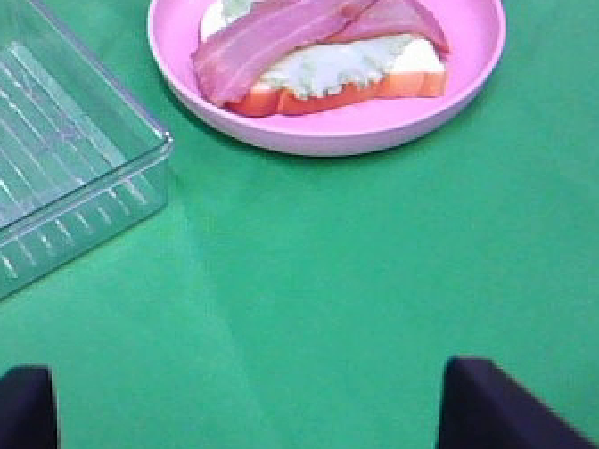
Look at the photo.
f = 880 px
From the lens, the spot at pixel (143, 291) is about 43.3 cm away.
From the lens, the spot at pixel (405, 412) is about 39.8 cm away.
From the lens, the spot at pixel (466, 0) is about 54.8 cm away.
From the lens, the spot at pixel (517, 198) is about 47.7 cm away.
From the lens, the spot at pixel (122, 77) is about 53.0 cm away.
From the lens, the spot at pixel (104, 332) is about 41.8 cm away.
